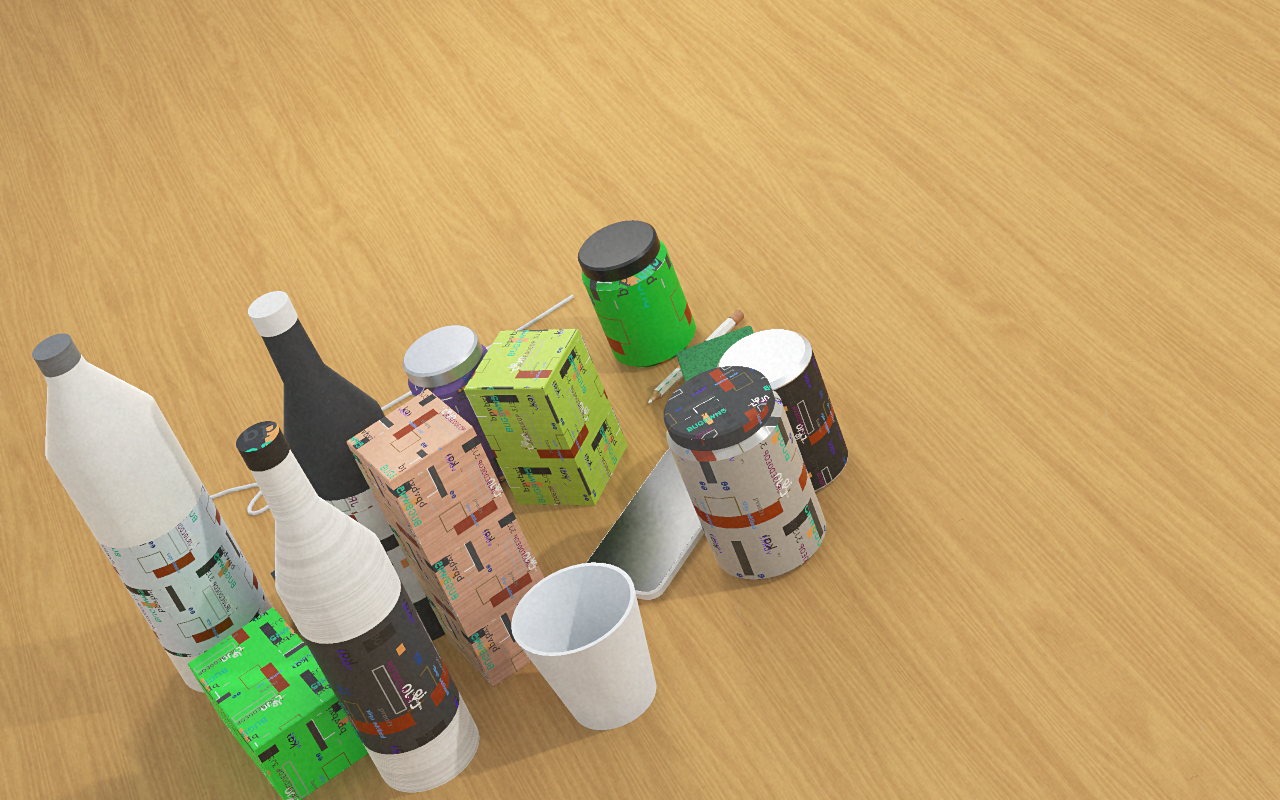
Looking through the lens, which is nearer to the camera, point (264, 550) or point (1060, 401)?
point (1060, 401)

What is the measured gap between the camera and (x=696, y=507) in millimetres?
1661

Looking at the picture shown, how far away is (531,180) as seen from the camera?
7.364 ft

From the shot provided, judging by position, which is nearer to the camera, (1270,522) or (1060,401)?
(1270,522)

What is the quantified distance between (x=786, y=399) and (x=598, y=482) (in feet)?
0.669

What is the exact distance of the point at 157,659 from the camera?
6.039 feet

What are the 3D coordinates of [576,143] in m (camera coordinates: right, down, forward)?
(-0.062, -0.252, 2.273)

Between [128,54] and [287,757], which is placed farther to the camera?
[128,54]

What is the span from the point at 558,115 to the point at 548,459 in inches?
24.80

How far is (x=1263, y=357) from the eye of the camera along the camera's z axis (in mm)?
1693

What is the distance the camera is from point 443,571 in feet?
5.313

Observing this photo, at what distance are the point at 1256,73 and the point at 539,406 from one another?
70.7 cm

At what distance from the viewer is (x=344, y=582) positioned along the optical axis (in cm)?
151.5

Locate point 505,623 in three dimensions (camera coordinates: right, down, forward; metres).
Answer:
(-0.097, 0.161, 1.666)

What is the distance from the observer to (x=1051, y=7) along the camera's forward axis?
218.2 cm

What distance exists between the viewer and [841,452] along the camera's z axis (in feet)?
5.704

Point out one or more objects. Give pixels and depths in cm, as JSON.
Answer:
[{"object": "box", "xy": [452, 527], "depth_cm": 160.9}, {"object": "cup", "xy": [575, 620], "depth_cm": 163.5}]

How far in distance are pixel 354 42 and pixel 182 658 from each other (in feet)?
3.429
